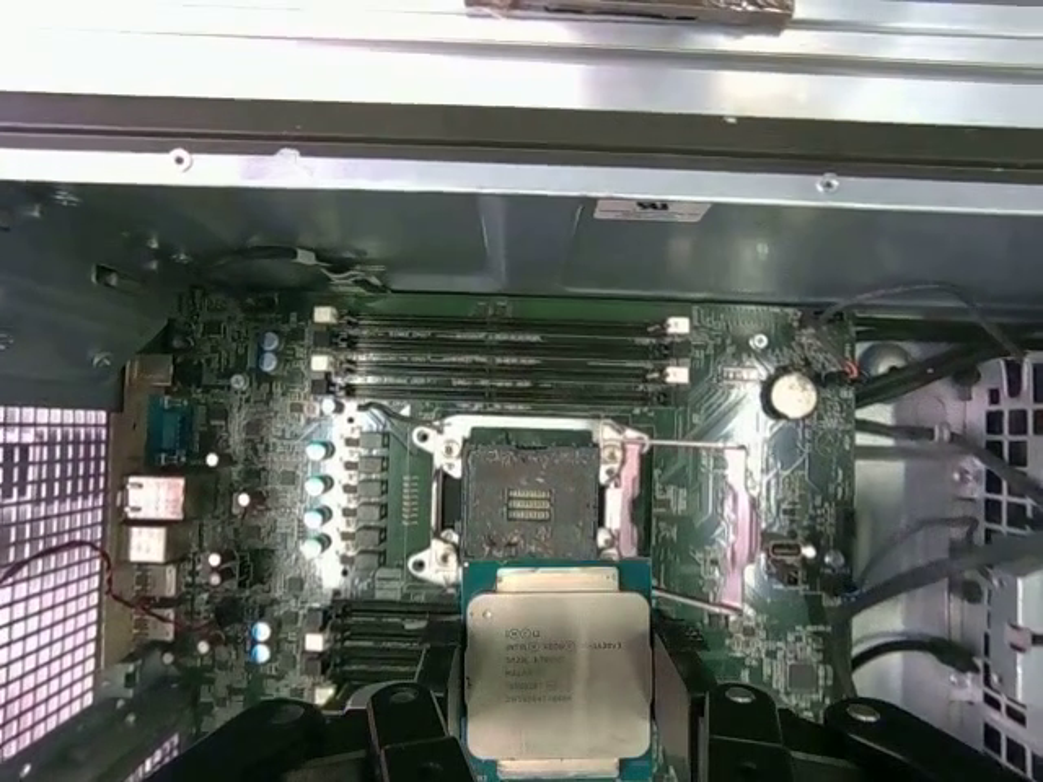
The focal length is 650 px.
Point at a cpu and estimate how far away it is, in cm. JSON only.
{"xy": [559, 662], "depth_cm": 15.0}
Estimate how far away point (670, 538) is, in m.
0.283
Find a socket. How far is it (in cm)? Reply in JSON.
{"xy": [532, 497], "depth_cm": 28.0}
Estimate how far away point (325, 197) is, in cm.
15.6
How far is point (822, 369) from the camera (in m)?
0.286
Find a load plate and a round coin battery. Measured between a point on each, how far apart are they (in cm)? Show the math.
Load plate: pixel (742, 530), depth ≈ 28.2 cm
Round coin battery: pixel (789, 393), depth ≈ 28.0 cm
Difference in the image plane ≈ 6.3 cm
Depth difference = 28.2 - 28.0 = 0.2 cm
Total distance = sqrt(difference in the image plane^2 + depth difference^2) = sqrt(6.3^2 + 0.2^2) = 6.3 cm
